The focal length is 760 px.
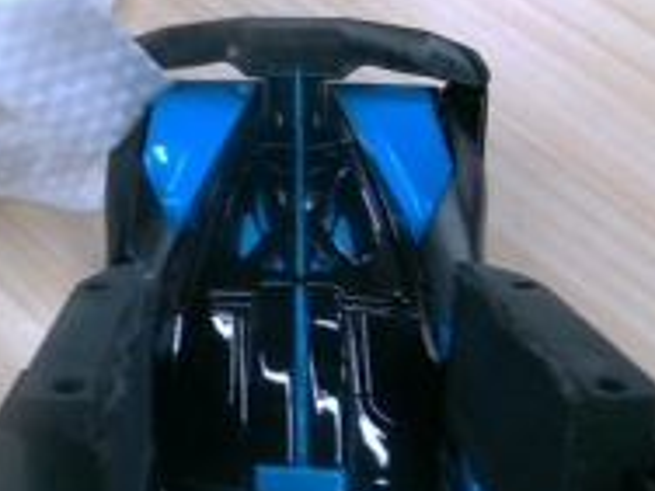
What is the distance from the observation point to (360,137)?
120mm

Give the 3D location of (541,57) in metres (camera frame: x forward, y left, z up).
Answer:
(0.193, -0.051, 0.045)

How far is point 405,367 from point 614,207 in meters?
0.092

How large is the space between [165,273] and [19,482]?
0.154ft

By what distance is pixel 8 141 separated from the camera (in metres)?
0.146

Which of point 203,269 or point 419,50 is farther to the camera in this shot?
point 419,50

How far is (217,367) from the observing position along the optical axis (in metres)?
0.090

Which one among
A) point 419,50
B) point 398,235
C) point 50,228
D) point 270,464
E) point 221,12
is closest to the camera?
point 270,464

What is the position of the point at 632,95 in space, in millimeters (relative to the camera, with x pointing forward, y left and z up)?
(187, -70, 34)

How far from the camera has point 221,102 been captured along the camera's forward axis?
0.126 metres

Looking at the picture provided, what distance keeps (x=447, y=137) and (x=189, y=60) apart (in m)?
0.046

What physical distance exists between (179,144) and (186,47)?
0.073 ft

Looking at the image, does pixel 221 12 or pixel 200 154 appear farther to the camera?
pixel 221 12

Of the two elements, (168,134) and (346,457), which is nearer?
(346,457)

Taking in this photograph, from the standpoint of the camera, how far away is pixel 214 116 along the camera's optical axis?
0.406 feet

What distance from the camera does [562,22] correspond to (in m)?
0.200

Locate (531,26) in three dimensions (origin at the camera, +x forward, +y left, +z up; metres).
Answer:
(0.199, -0.050, 0.055)

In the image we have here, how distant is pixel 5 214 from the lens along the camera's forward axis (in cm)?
15.4

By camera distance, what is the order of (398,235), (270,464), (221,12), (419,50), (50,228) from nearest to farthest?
(270,464) < (398,235) < (419,50) < (50,228) < (221,12)

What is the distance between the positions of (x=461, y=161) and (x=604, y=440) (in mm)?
61

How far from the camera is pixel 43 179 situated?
0.151m

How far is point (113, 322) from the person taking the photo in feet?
0.256

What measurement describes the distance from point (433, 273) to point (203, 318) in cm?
3.2
